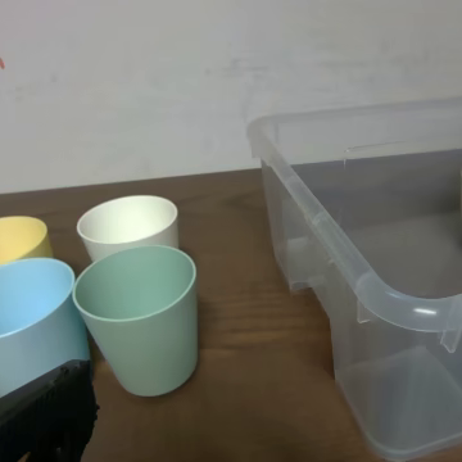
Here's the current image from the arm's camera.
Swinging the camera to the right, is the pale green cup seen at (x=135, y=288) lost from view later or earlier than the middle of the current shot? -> earlier
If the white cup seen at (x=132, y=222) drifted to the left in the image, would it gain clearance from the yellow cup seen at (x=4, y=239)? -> no
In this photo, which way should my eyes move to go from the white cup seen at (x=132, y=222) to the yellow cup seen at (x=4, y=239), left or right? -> left
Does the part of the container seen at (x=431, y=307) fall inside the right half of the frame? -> yes
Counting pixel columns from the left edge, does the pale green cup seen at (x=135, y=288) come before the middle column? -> yes
